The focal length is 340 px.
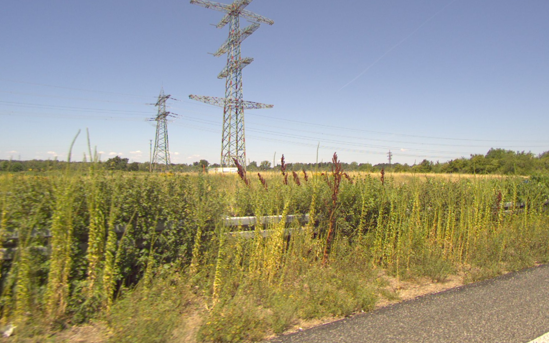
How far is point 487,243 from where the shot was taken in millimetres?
6097

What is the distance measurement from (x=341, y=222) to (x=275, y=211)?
5.08ft

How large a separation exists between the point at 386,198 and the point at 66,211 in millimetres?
4519

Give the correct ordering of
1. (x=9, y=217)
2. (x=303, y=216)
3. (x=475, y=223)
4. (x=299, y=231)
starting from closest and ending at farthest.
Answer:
(x=9, y=217) → (x=299, y=231) → (x=303, y=216) → (x=475, y=223)

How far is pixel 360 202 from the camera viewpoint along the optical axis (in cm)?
540

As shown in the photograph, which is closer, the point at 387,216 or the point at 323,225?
the point at 323,225

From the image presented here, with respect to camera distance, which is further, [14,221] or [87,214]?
[87,214]

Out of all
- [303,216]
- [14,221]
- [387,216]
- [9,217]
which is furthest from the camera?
[387,216]

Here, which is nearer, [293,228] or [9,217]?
[9,217]

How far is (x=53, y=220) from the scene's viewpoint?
3153mm

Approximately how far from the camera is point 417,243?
18.5 feet

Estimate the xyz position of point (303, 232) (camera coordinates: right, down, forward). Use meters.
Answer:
(0.40, 0.82, 4.79)

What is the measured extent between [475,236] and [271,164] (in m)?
3.78

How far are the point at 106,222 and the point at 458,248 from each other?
5.17 metres

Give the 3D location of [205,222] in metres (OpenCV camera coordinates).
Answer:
(-0.85, 0.60, 4.08)

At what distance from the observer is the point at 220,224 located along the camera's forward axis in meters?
4.00

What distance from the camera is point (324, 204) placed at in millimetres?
5277

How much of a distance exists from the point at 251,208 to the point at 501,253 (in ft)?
14.7

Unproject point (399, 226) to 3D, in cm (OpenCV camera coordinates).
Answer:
(188, 80, 522)

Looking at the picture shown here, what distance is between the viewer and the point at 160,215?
392 cm

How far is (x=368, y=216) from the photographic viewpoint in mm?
5305

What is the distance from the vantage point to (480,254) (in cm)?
558

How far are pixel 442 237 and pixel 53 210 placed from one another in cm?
558
